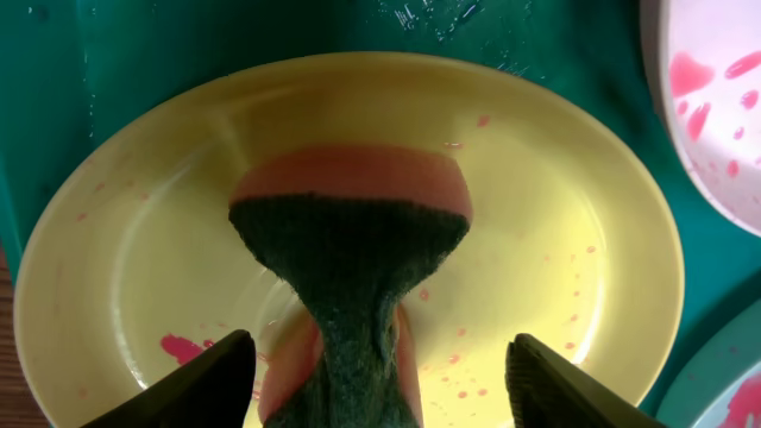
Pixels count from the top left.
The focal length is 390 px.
Find the left/right offset of the sponge @ x=352, y=213 relative to the tips of the gripper. I need it in cm. Format: JSON Use signs: + is right.
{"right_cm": -0.5}
What's the camera's distance to the sponge @ x=352, y=213? I need it in cm. Format: JSON
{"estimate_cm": 7.6}
How far vertically does the sponge @ x=352, y=213 sit from the gripper's forward line, in the gripper's own frame? I need it in cm. Format: JSON Count up as positive.
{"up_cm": 3.9}
